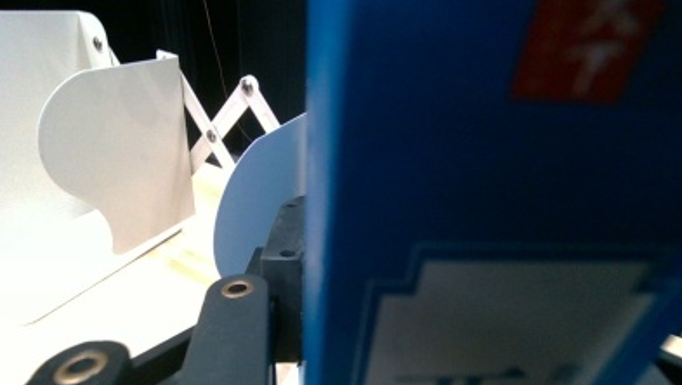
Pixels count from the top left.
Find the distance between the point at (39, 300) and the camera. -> ~0.261 m
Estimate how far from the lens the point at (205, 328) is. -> ~0.068 m
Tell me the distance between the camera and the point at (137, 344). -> ~0.243 m
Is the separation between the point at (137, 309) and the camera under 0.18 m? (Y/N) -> N
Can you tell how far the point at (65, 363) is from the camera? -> ~0.062 m
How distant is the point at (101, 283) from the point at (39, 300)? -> ~0.038 m
